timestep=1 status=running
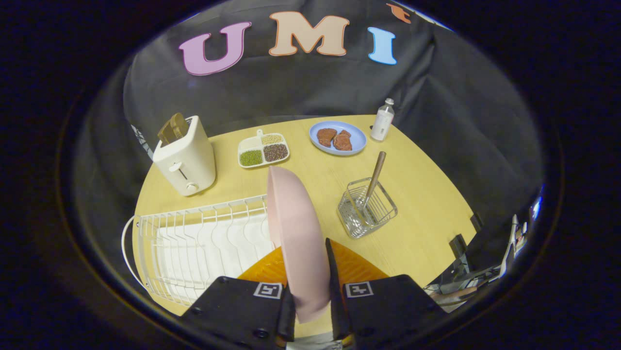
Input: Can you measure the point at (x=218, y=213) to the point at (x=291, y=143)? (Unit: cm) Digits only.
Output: 36.0
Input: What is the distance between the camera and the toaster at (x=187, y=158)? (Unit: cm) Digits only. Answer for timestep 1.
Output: 26.3
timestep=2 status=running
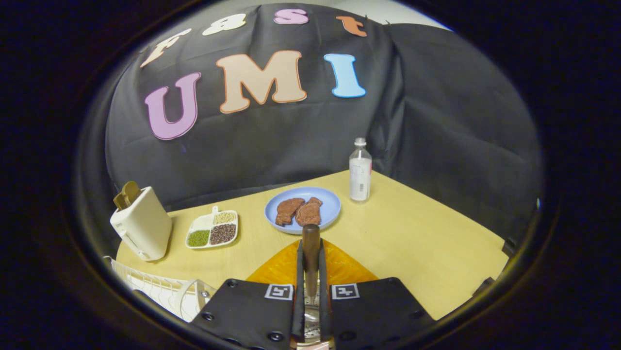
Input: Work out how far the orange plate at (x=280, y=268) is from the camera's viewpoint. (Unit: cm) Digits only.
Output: 9.0
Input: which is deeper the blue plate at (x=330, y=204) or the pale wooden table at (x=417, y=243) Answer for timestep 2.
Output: blue plate
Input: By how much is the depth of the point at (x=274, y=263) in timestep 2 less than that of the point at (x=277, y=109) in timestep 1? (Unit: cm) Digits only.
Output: 58.5
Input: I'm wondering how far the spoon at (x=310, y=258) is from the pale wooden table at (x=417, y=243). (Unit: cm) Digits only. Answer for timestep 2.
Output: 29.1
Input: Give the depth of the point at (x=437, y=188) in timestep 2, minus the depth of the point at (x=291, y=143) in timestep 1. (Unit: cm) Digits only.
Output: 17.5
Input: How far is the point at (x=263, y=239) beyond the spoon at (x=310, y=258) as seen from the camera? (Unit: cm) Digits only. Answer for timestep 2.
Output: 23.1
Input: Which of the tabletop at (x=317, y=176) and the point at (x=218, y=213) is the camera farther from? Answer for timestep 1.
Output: tabletop at (x=317, y=176)
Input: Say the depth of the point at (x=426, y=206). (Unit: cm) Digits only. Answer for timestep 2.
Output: 38.1
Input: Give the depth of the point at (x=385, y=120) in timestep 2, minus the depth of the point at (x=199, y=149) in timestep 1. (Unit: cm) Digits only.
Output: 49.2
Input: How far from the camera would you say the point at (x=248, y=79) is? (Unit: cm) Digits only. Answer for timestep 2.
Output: 46.7
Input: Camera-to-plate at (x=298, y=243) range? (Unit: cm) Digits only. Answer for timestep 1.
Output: 8.5
